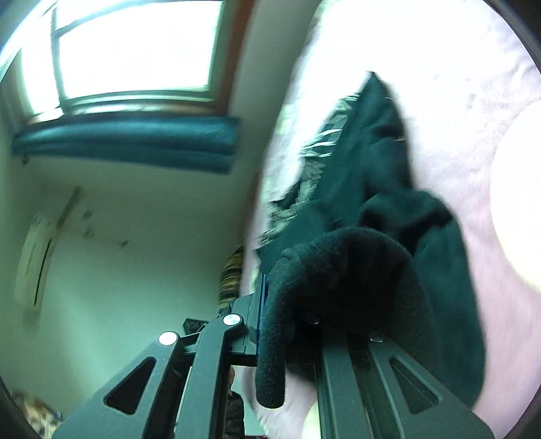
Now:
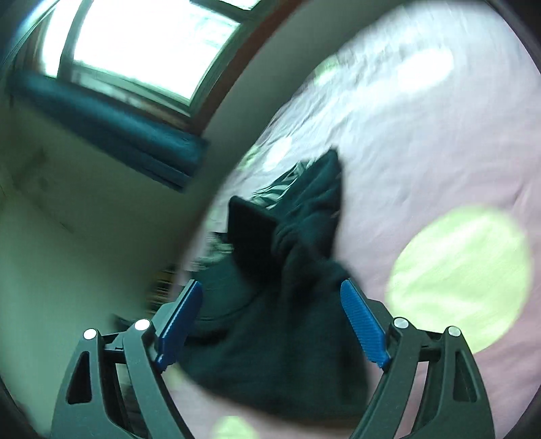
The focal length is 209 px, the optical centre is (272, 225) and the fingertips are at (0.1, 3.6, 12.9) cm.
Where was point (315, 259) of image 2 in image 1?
[398, 190]
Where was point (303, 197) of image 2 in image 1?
[359, 129]
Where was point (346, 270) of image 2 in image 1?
[436, 197]
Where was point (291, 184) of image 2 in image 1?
[344, 123]
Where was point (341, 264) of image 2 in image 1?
[428, 192]
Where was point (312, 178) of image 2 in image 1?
[361, 107]
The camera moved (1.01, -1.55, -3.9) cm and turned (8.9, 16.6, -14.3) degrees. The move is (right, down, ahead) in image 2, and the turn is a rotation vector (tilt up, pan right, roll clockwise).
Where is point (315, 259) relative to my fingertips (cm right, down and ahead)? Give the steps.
Match in image 1: (398, 190)
Lens distortion: too large to triangulate
Depth ≈ 19.0 cm
Right of the camera = (x − centre x) × depth / focal length = (315 − 272) × 19.0 / 209 = 3.9 cm
Down from the camera = (y − centre y) × depth / focal length = (259 − 225) × 19.0 / 209 = 3.1 cm
Offset = (right, down, depth) − fingertips = (3.9, 3.1, 19.0) − (0.1, 3.6, 12.9) = (3.8, -0.5, 6.1) cm
Between the fingers? no
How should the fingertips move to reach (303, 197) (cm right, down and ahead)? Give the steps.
Match in image 1: (359, 129)
Lens distortion: too large to triangulate
Depth ≈ 26.8 cm
Right of the camera = (x − centre x) × depth / focal length = (303 − 272) × 26.8 / 209 = 4.0 cm
Down from the camera = (y − centre y) × depth / focal length = (197 − 225) × 26.8 / 209 = -3.6 cm
Offset = (right, down, depth) − fingertips = (4.0, -3.6, 26.8) − (0.1, 3.6, 12.9) = (3.9, -7.2, 13.9) cm
Between the fingers? no
